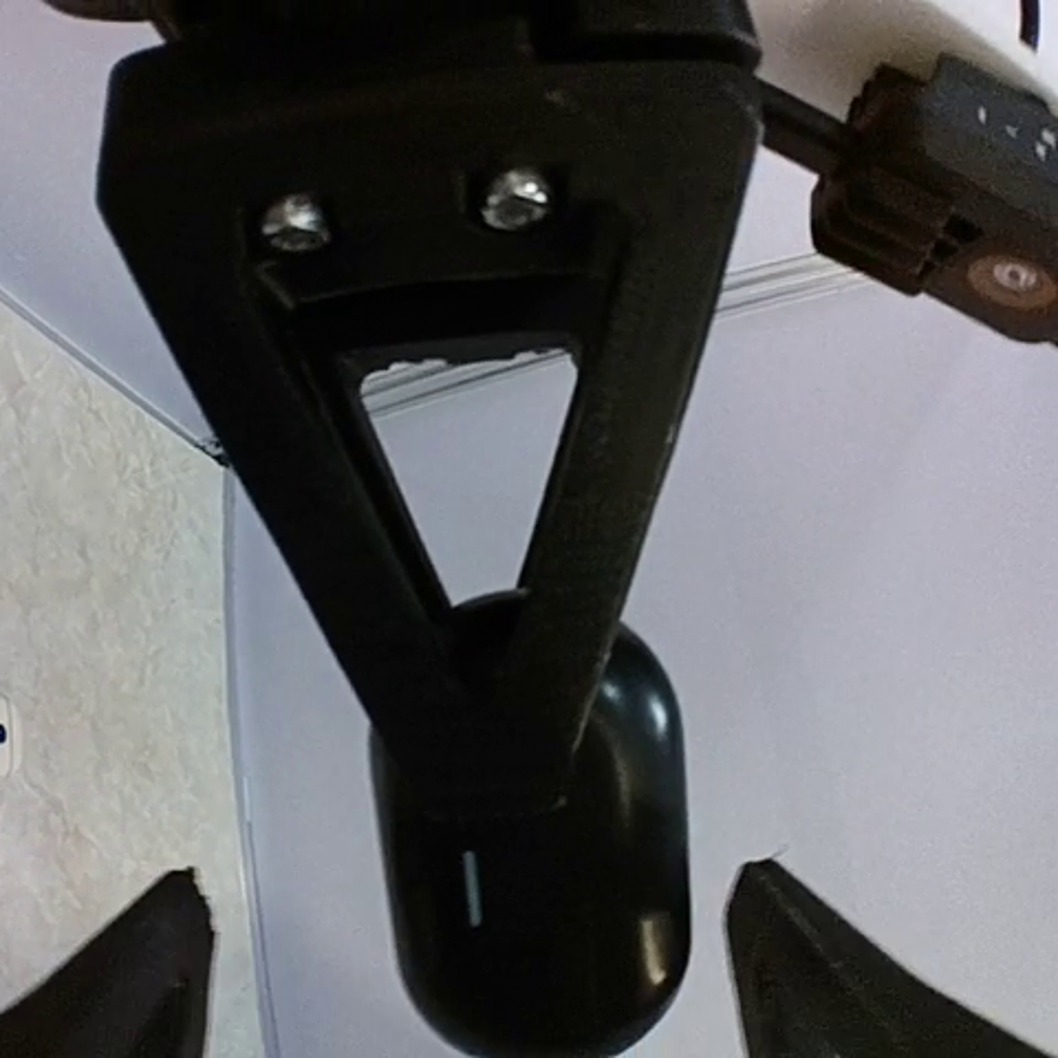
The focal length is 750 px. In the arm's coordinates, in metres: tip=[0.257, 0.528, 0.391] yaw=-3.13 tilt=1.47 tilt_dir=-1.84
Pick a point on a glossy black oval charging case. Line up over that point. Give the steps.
Glossy black oval charging case: at (538, 924)
Spot straight below the gripper: (470, 913)
Error right in the picture ≈ -0.012 m (measured parallel to the ground, though from here the point appears right of the landing spot)
Error up in the picture ≈ -0.007 m
Picture right, in the arm's axes = (cos(yaw), sin(yaw)) = (cos(-3.13), sin(-3.13)) = (-1.000, -0.012)
Picture up, in the arm's axes = (-sin(yaw), cos(yaw)) = (0.012, -1.000)
Move = error right × picture right + error up × picture up = -0.012 × (-1.000, -0.012) + (-0.007) × (0.012, -1.000) = (0.012, 0.007) m
Goal = tip + move = (0.257, 0.528) + (0.012, 0.007) = (0.269, 0.535) m
Distance to move = √(0.012² + 0.007²) = 0.014 m
Lined up before moving (within 0.02 m)? 0.014 < 0.02, so yes
